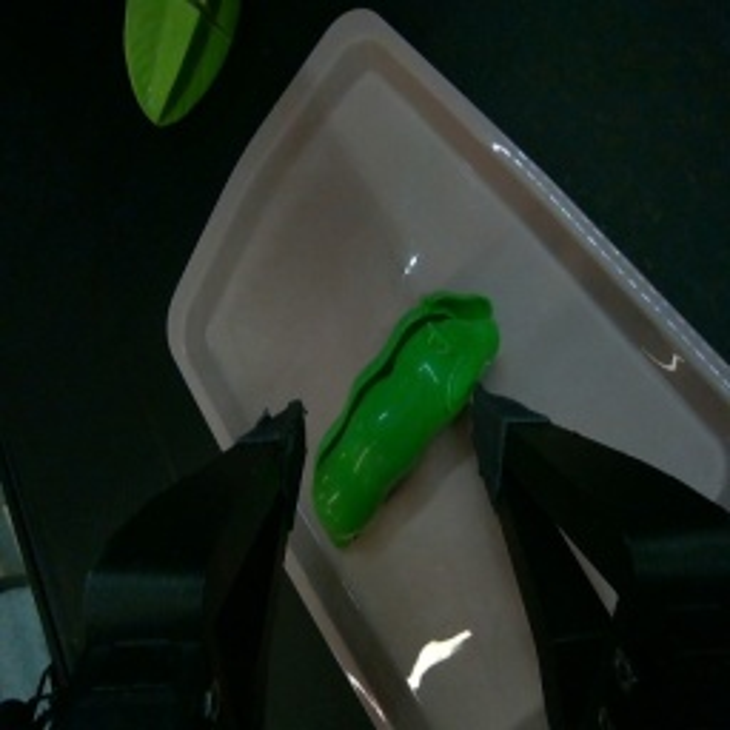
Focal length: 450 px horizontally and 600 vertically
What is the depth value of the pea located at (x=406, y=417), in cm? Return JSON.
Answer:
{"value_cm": 14.6}
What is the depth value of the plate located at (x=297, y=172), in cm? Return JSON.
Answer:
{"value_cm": 20.3}
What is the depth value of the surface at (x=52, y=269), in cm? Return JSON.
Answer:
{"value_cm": 26.8}
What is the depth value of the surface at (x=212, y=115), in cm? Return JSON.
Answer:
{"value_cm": 22.9}
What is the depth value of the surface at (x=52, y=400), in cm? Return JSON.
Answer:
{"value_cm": 25.5}
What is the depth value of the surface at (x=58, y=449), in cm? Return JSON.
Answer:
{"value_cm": 24.9}
